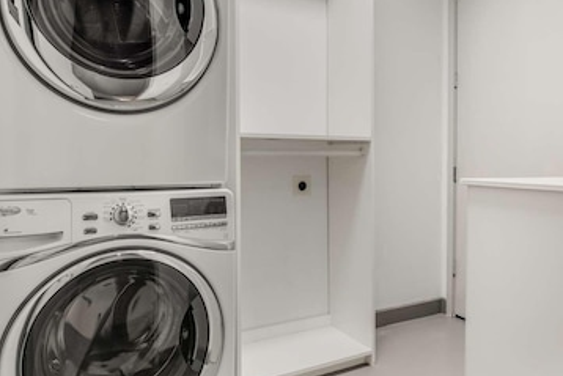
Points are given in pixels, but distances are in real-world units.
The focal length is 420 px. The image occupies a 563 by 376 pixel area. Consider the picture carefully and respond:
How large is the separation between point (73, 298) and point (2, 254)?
0.21 m

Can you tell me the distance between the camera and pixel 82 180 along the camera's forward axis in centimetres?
122

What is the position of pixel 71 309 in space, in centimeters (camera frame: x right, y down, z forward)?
(-58, 33, 122)

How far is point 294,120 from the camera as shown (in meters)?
2.42

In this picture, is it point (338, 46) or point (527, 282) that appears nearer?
point (527, 282)

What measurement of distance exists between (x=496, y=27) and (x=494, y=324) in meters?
1.97

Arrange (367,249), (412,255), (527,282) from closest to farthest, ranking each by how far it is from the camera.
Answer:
(527,282), (367,249), (412,255)

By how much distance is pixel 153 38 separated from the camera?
50.7 inches

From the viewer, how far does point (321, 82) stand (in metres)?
2.47

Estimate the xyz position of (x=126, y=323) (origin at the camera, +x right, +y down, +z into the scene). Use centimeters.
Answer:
(-45, 39, 130)

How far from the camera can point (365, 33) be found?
2.14 metres

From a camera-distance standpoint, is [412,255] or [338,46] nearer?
[338,46]

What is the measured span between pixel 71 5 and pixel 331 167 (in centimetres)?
166

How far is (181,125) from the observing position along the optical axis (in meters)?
1.32

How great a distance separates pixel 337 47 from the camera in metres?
2.37

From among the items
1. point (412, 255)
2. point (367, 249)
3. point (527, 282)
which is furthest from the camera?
point (412, 255)

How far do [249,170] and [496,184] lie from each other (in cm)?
136

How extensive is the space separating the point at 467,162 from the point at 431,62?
0.73 meters

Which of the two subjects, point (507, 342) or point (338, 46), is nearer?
point (507, 342)

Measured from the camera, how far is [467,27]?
2.67 meters

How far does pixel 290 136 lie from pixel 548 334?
1234 millimetres

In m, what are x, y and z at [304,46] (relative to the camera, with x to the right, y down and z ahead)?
(0.14, -0.84, 2.40)

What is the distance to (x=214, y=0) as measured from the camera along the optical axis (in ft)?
4.37
